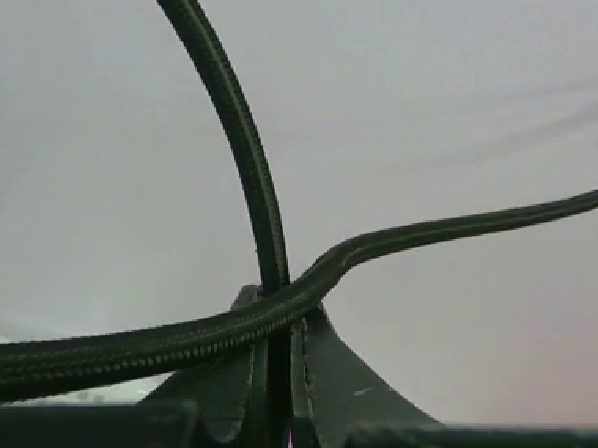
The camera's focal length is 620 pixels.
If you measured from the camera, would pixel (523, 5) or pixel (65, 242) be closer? pixel (523, 5)
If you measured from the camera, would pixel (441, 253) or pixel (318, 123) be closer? pixel (318, 123)
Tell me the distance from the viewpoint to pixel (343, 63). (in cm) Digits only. 27
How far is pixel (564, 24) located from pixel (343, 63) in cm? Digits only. 10
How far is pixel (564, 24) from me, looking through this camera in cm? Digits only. 27
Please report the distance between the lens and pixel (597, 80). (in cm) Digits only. 29
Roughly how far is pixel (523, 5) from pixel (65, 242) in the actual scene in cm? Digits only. 25
